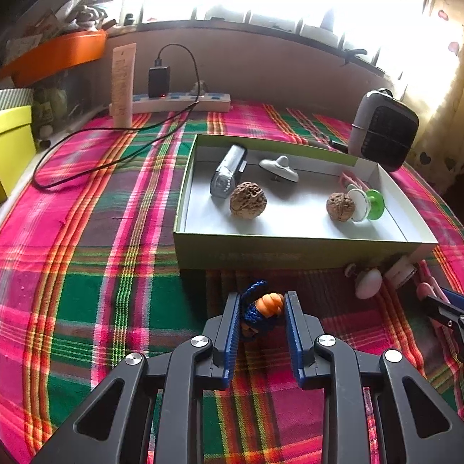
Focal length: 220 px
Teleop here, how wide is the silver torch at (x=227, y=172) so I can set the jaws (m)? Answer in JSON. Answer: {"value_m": 0.020}
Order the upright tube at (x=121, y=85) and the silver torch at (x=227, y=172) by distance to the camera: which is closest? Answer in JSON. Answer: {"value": "silver torch"}
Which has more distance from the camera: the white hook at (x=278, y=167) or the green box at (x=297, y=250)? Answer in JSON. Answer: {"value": "white hook"}
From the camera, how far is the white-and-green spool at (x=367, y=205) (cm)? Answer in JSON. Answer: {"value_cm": 19.2}
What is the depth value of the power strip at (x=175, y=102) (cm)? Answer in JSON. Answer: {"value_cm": 33.4}
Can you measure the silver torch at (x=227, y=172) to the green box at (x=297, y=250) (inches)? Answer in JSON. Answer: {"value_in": 3.6}
